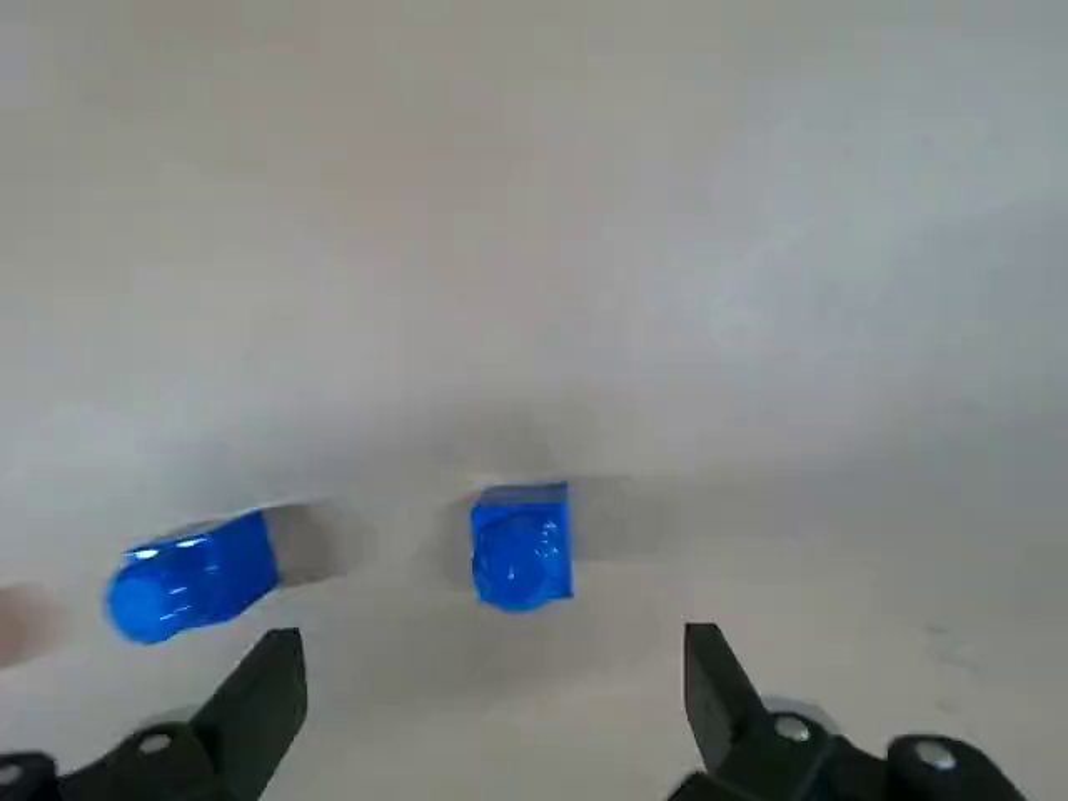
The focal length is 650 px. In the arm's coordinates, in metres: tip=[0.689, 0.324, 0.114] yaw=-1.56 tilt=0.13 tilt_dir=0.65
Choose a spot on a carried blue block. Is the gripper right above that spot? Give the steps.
Carried blue block: at (521, 563)
Where the gripper would land: (526, 560)
Offset right in the image ≈ -0.002 m
Offset up in the image ≈ -0.001 m
Image right, in the arm's axes = (cos(yaw), sin(yaw)) = (cos(-1.56), sin(-1.56)) = (0.011, -1.000)
Image up, in the arm's axes = (-sin(yaw), cos(yaw)) = (1.000, 0.011)
Move = offset right × image right + offset up × image up = -0.002 × (0.011, -1.000) + (-0.001) × (1.000, 0.011) = (-0.001, 0.002) m
Goal = tip + move = (0.689, 0.324) + (-0.001, 0.002) = (0.688, 0.326) m
Length of the move = √((-0.001)² + 0.002²) = 0.002 m
Lined up (within 0.02 m)? 0.002 < 0.02, so yes
